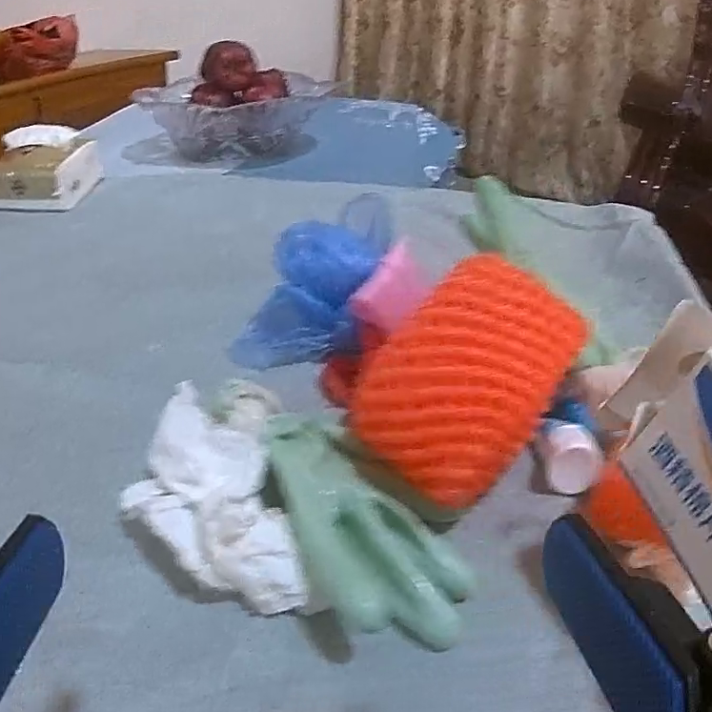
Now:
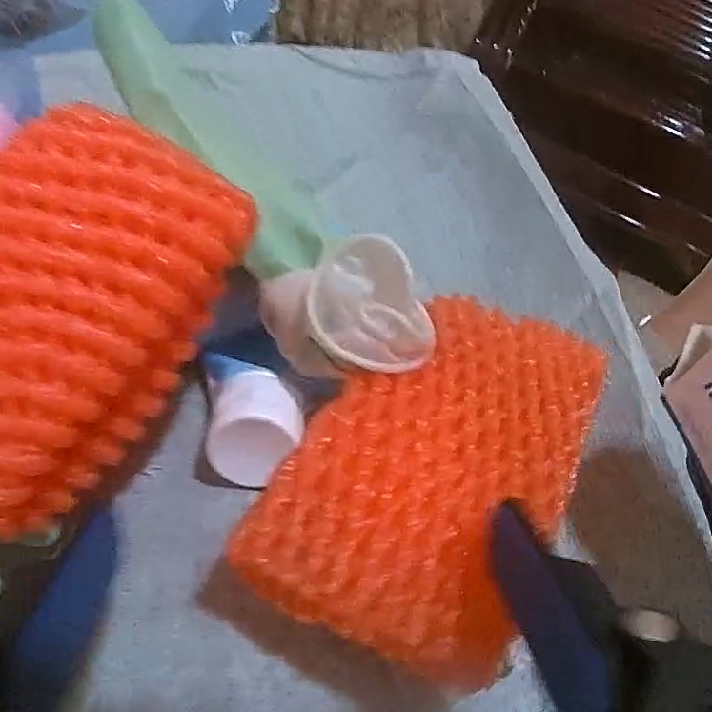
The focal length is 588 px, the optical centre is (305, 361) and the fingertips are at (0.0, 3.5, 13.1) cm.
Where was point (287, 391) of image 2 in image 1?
[589, 438]
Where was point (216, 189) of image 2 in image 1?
[570, 322]
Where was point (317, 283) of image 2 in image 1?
[613, 375]
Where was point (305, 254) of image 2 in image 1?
[601, 357]
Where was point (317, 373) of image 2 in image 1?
[607, 427]
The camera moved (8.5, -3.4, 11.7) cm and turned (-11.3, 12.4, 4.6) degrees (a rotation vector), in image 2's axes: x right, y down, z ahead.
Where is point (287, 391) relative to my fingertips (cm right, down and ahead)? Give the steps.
Match in image 1: (589, 438)
Lens distortion: too large to triangulate
Estimated depth ≈ 17.0 cm
Right of the camera = (x − centre x) × depth ÷ focal length = (287 − 305) × 17.0 ÷ 588 = -0.5 cm
Down from the camera = (y − centre y) × depth ÷ focal length = (391 − 361) × 17.0 ÷ 588 = 0.9 cm
Offset = (right, down, depth) − fingertips = (-0.5, 0.9, 17.0) − (0.0, 3.5, 13.1) = (-0.5, -2.6, 3.9) cm
Between the fingers? no
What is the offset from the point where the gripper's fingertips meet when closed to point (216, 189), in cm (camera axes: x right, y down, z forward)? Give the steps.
Match in image 1: (570, 322)
Lens distortion: too large to triangulate
Estimated depth ≈ 14.4 cm
Right of the camera ≈ -2.3 cm
Down from the camera ≈ -4.4 cm
Offset = (right, down, depth) − fingertips = (-2.3, -4.4, 14.4) − (0.0, 3.5, 13.1) = (-2.3, -7.9, 1.3) cm
Between the fingers? no
